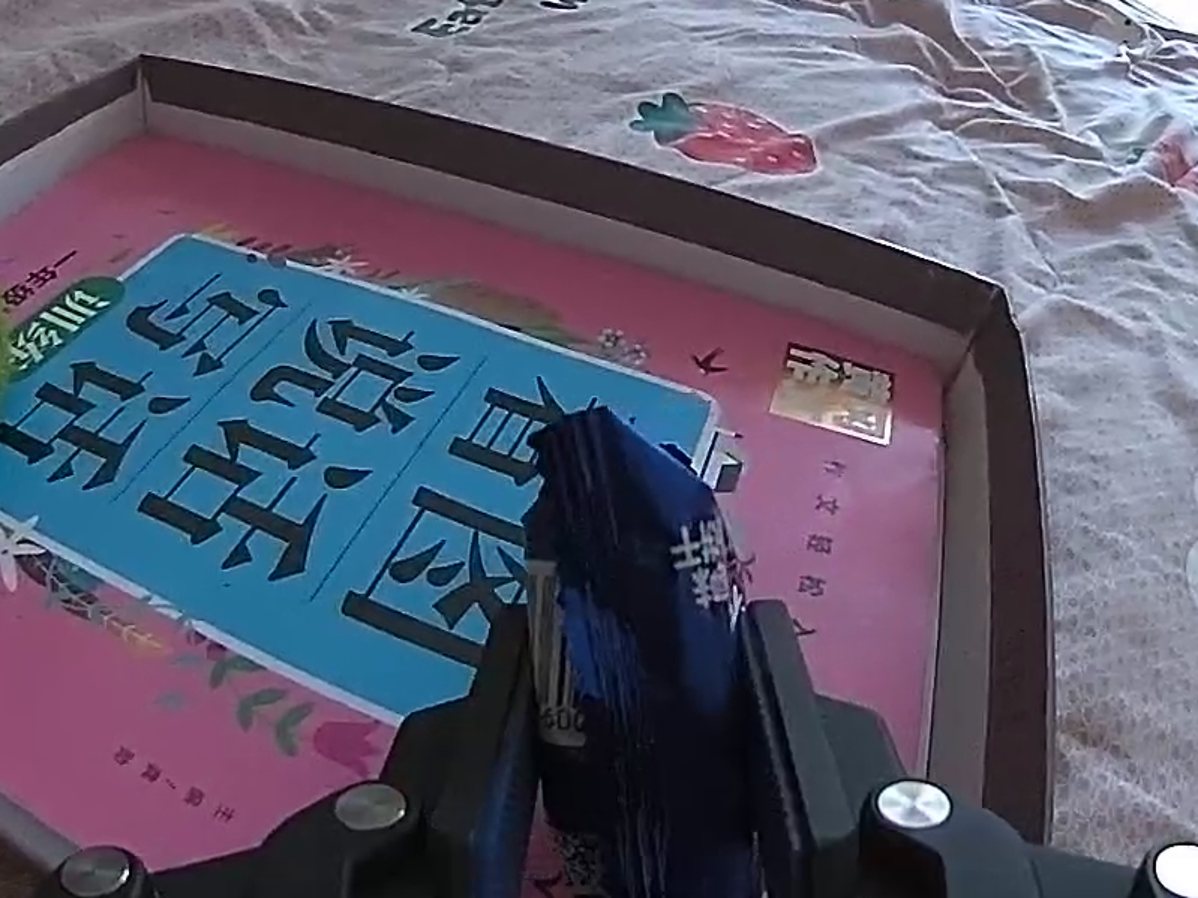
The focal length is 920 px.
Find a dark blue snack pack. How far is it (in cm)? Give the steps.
Pixel: (628, 552)
Edge pixels: (539, 711), (747, 697)
Size in the image = sqrt((747 - 539)**2 + (711 - 697)**2) = 208 px
Real size ~ 2.2 cm
Distance = focal length * real size / size in the image = 920 * 2.2 / 208 = 9.7 cm
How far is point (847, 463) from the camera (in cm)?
22.3
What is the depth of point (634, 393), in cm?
23.0
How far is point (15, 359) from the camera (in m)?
0.196
